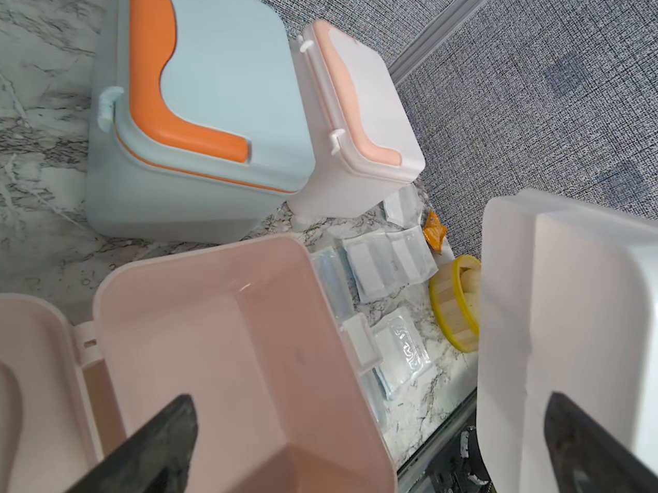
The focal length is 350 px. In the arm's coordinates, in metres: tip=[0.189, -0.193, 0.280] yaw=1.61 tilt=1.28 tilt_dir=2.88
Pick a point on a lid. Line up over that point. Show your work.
Lid: pixel (215, 120)
Where the gripper would land: (97, 474)
Gap right in the picture ≈ -0.042 m (measured parallel to the ground, though from here the point appears right of the landing spot)
Gap up in the picture ≈ 0.191 m
Picture right, in the arm's axes = (cos(yaw), sin(yaw)) = (cos(1.61), sin(1.61)) = (-0.039, 0.999)
Picture up, in the arm's axes = (-sin(yaw), cos(yaw)) = (-0.999, -0.039)
Move = gap right · picture right + gap up · picture up = -0.042 · (-0.039, 0.999) + 0.191 · (-0.999, -0.039) = (-0.189, -0.049) m
Target = tip + move = (0.189, -0.193) + (-0.189, -0.049) = (0.000, -0.242) m
Length of the move = √((-0.189)² + (-0.049)²) = 0.195 m
Lined up already (within 0.02 m)? 0.195 ≥ 0.02, so no
